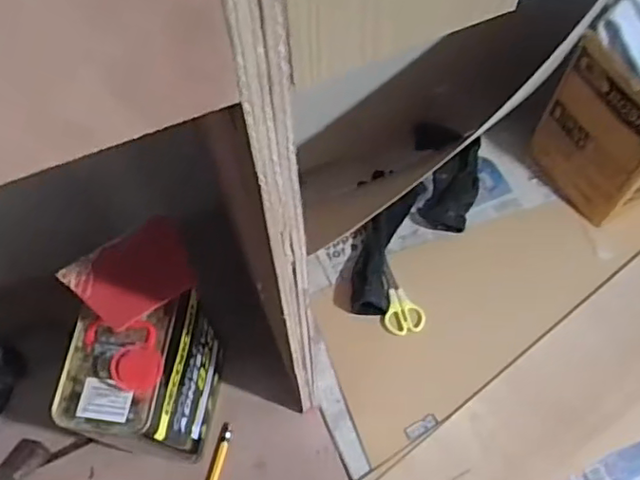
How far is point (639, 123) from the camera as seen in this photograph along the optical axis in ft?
2.22

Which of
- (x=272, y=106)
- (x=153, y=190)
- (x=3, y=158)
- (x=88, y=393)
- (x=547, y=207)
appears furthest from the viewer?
(x=547, y=207)

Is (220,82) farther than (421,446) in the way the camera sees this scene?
No

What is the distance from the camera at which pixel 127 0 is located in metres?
0.16

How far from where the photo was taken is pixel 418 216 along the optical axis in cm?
84.4

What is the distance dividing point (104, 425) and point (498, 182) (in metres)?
0.62

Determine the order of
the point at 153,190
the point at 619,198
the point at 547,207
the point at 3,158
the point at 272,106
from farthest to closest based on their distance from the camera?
the point at 547,207 → the point at 619,198 → the point at 153,190 → the point at 272,106 → the point at 3,158

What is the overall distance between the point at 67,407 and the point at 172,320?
0.374 ft

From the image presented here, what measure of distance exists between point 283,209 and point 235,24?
11.5cm

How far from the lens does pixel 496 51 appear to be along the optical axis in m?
0.80

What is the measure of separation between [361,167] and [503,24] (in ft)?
0.86

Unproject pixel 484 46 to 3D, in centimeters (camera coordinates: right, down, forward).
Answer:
(21.9, -25.7, 81.2)

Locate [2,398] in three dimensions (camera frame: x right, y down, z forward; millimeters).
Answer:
(-394, 198, 743)

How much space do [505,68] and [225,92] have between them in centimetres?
67.9

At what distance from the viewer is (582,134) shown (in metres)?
0.76

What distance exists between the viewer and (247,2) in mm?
183

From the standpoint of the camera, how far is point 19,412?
0.74 m

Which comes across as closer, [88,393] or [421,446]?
[88,393]

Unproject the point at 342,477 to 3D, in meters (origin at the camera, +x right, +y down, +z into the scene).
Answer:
(0.026, 0.281, 0.691)

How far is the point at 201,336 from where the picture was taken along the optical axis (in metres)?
0.64

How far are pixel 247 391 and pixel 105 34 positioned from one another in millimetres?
620

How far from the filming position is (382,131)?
0.85 metres

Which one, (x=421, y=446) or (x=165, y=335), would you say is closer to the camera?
(x=165, y=335)
